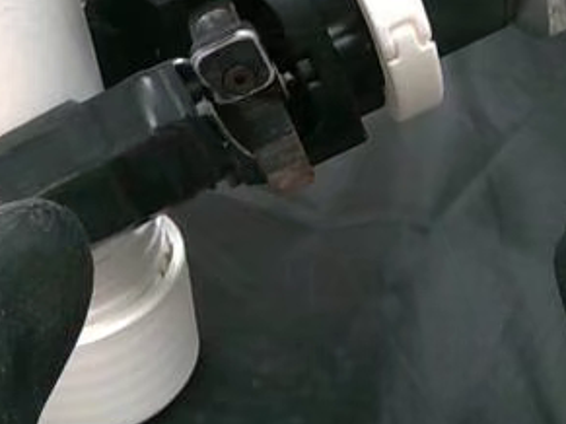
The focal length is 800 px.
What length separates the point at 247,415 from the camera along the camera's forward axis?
245mm

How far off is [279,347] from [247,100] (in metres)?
0.149

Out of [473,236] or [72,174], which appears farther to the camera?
[473,236]

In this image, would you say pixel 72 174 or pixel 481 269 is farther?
pixel 481 269

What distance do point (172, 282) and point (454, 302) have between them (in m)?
0.106

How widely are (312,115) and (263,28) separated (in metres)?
0.018

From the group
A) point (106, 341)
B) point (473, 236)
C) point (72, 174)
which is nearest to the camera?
point (72, 174)

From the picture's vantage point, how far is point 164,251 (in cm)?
22.0

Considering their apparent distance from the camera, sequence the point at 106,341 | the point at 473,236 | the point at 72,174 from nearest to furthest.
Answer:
the point at 72,174 < the point at 106,341 < the point at 473,236

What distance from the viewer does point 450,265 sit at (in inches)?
11.41

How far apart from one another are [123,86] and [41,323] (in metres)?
0.060

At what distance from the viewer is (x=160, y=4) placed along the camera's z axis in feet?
0.459

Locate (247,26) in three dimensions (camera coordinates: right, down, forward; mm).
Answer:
(-6, -31, 130)

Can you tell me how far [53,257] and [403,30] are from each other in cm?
7.3

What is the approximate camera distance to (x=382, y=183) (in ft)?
1.101

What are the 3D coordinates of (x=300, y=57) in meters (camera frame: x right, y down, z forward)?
(0.003, -0.027, 0.135)

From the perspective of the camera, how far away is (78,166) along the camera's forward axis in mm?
130

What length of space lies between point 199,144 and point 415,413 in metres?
0.141

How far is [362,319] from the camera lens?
273 mm

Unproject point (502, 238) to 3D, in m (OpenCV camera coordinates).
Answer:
(0.082, 0.010, 0.299)

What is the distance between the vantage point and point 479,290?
0.913 ft

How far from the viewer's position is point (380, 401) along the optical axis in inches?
9.63
